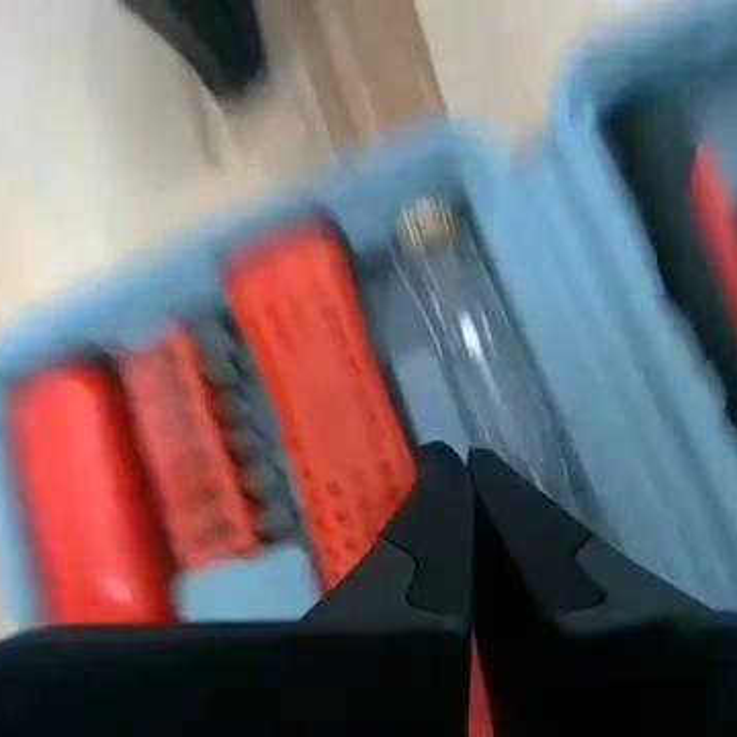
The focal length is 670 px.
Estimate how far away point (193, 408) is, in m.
0.129
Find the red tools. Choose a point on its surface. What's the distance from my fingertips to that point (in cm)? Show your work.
Where the fingertips would meet: pixel (473, 484), depth ≈ 10.9 cm
Red tools: pixel (299, 351), depth ≈ 12.1 cm
Ahead = object depth − fingertip depth = 12.1 − 10.9 = 1.2 cm
Right of the fingertips ≈ -3.0 cm
Down from the fingertips ≈ -2.2 cm
Total distance = √(ahead² + right² + down²) = √(1.2² + (-3.0)² + (-2.2)²) = 3.9 cm
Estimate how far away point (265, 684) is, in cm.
3.6
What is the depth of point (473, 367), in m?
0.120
